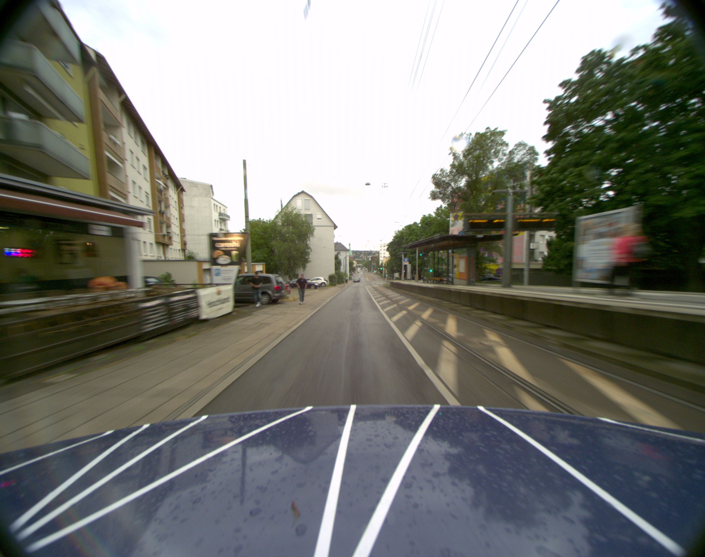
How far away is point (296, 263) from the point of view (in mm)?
39134

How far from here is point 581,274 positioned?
7074 millimetres

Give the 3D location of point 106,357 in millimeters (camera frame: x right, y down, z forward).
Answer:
(-4599, 1409, 4596)

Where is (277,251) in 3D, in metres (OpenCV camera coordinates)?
(-11.21, -4.44, 36.55)

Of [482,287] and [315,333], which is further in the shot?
[482,287]

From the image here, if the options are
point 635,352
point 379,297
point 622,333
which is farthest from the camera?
point 379,297

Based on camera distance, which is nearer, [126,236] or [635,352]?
[635,352]

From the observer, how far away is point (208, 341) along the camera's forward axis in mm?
6478

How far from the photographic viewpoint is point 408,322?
1183 cm

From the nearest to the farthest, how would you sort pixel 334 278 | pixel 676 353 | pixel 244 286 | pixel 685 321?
pixel 676 353, pixel 685 321, pixel 244 286, pixel 334 278

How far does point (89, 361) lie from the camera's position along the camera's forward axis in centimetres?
436

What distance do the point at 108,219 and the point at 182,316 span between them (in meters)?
3.82

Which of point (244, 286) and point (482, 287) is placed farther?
point (482, 287)

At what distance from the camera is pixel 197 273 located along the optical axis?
15.9 m

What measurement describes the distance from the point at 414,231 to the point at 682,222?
54.4 meters

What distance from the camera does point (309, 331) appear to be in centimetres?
793

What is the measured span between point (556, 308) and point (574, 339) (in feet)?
14.1

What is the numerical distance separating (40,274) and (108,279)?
7.97 ft

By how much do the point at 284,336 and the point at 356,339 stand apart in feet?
8.57

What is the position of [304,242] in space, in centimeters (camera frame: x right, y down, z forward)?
(-785, -618, 3910)

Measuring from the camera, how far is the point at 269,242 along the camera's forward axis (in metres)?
39.3

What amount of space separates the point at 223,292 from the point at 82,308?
335cm

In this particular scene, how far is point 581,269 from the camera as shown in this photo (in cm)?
715
